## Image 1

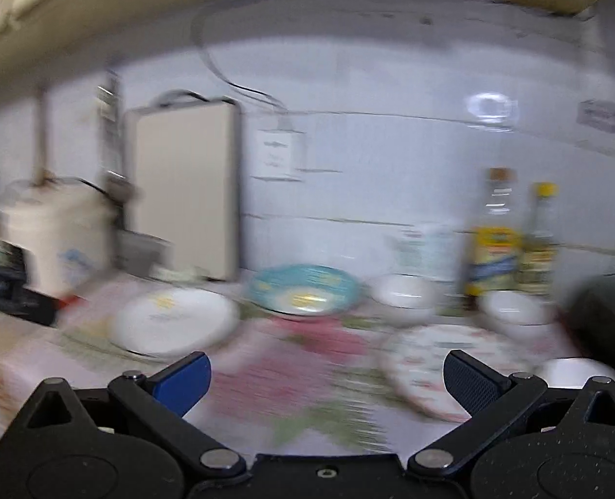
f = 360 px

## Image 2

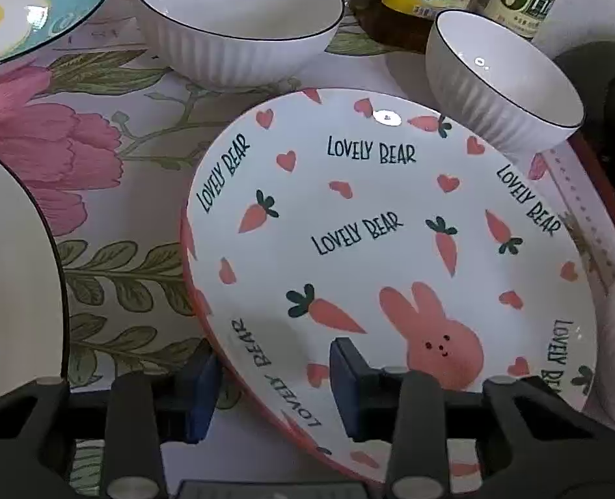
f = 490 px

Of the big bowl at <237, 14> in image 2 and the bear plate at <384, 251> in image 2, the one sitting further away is the big bowl.
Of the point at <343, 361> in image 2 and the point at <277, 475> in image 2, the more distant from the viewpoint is the point at <277, 475> in image 2.
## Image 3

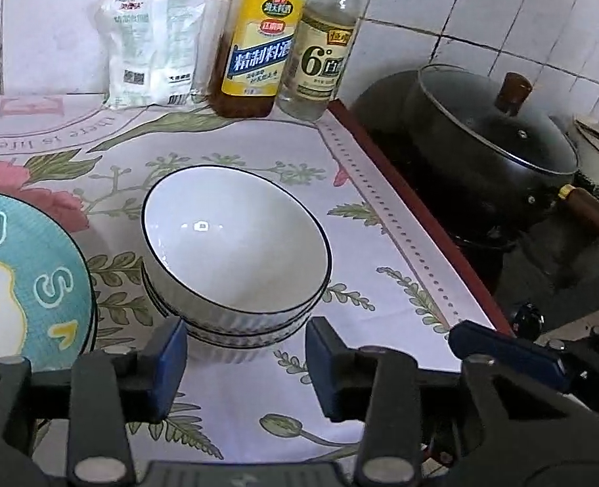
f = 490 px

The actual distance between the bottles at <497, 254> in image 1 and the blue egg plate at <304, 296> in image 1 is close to 34.7 cm.
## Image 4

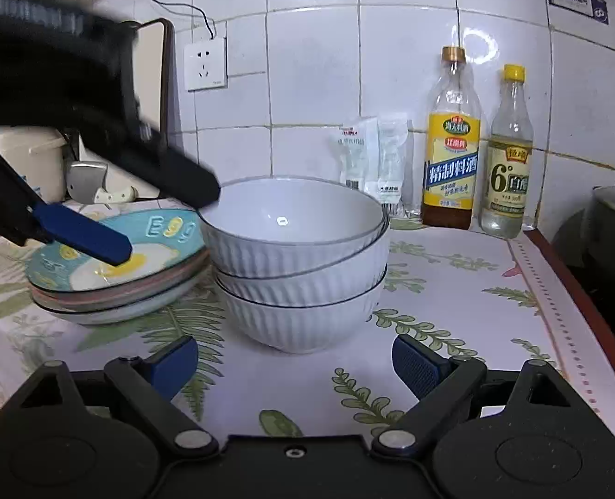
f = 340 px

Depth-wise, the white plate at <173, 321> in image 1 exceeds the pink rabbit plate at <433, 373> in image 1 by 13.4 cm.
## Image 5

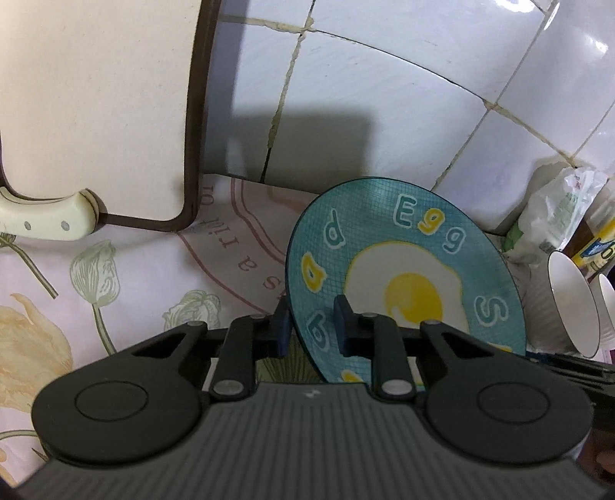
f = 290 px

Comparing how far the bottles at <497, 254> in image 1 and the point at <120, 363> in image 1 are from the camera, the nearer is the point at <120, 363> in image 1.
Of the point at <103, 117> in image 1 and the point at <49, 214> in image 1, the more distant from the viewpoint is the point at <103, 117> in image 1.
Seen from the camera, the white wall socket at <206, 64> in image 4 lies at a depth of 52.5 cm.
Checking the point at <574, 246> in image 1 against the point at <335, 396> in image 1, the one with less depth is the point at <335, 396> in image 1.
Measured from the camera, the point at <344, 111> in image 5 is 18.0 cm away.
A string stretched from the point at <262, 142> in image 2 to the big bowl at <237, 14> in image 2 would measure 11.5 cm.
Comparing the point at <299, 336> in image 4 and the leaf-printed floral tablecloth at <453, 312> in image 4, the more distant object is the leaf-printed floral tablecloth at <453, 312> in image 4.
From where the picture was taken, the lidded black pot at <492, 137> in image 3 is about 52.5 cm away.
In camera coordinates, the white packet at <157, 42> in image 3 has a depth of 47.8 cm.
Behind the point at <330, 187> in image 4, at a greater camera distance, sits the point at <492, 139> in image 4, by 15.5 cm.
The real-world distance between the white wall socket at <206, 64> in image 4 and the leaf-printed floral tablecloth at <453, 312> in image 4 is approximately 54.3 cm.
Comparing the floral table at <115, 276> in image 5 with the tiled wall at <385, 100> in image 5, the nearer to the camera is the floral table.
